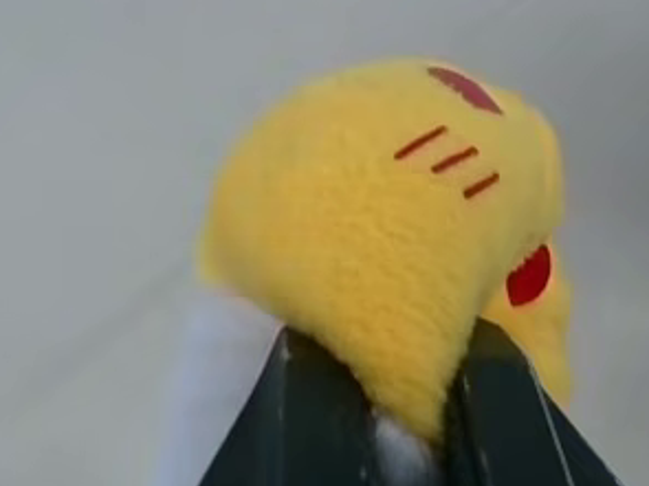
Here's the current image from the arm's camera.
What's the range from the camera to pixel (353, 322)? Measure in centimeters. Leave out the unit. 7.4
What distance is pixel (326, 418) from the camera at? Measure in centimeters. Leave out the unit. 6.6
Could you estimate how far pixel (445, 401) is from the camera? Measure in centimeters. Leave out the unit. 7.1
